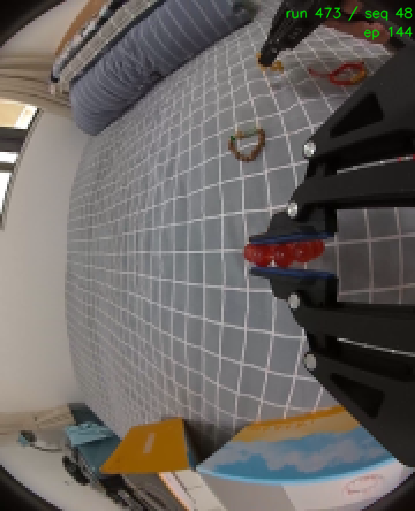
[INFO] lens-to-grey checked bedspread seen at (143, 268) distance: 40.1 centimeters
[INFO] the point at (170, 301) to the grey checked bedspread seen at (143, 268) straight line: 11.2 centimeters
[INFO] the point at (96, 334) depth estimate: 59.5 centimeters
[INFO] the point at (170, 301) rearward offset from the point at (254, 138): 10.2 centimeters
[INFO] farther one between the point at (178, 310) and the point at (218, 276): The point at (178, 310)
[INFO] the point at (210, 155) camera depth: 28.9 centimeters
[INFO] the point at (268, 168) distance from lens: 21.8 centimeters
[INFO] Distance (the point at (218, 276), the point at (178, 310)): 10.4 centimeters
